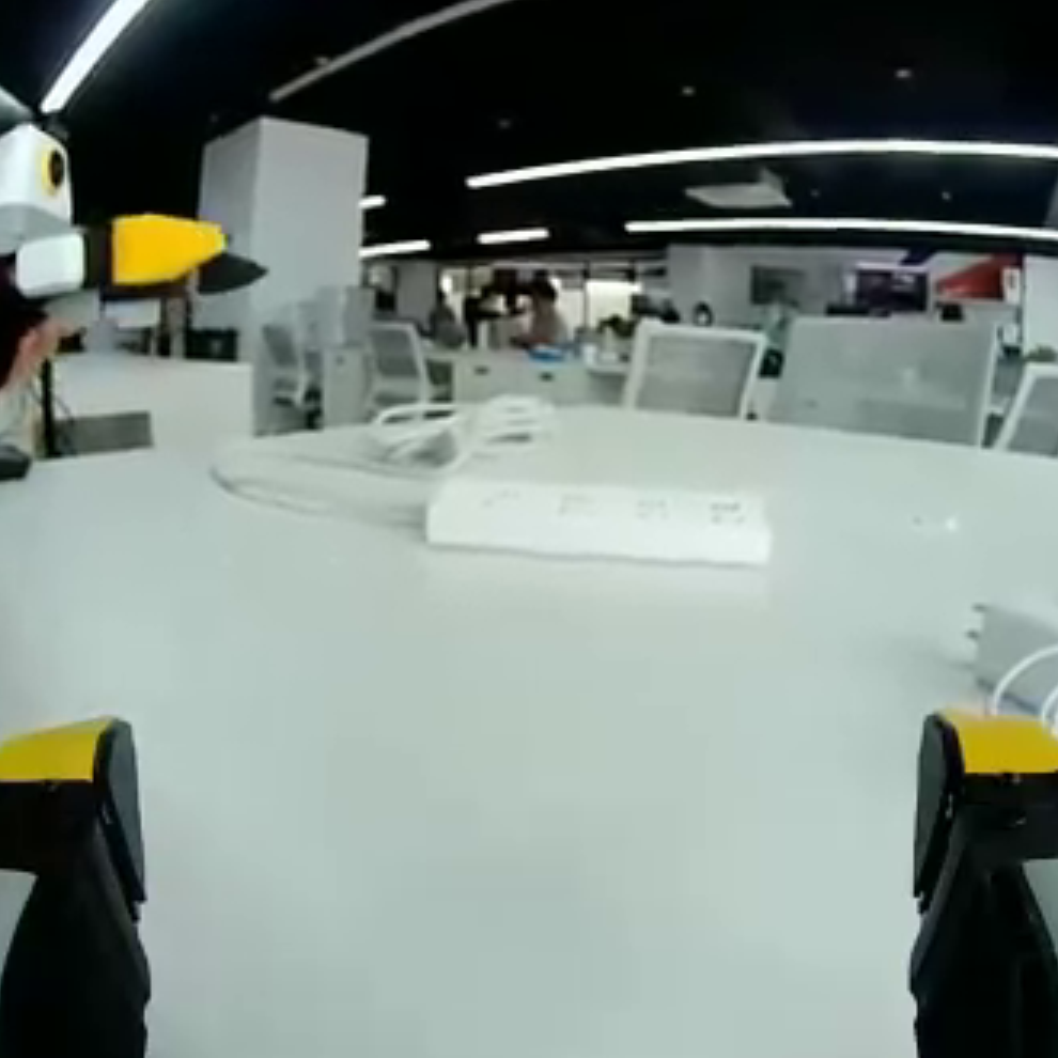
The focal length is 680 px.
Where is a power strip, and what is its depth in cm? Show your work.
Location: (482, 517)
Edges: (427, 513), (767, 531)
Span in the image = sqrt((767 - 427)**2 + (531 - 513)**2) = 340 px
Actual span ~ 20.7 cm
Depth = focal length * actual span / span in the image = 680 * 20.7 / 340 = 41.4 cm
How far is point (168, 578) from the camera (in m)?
0.32
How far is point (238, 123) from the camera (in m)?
4.87
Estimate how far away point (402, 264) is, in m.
5.51
